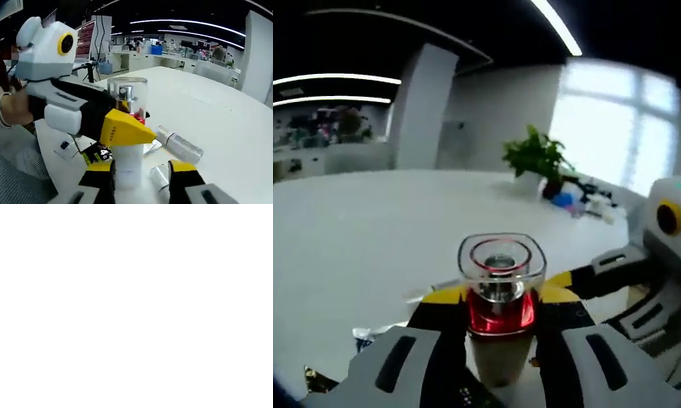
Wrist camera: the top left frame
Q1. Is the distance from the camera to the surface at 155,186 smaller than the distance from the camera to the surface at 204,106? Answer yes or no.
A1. Yes.

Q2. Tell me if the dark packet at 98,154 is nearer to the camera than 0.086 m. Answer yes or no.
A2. No.

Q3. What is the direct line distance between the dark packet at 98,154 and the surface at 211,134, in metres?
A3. Roughly 0.294 m.

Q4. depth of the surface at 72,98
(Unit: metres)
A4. Roughly 0.085 m.

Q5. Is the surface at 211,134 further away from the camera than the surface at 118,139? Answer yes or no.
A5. Yes.

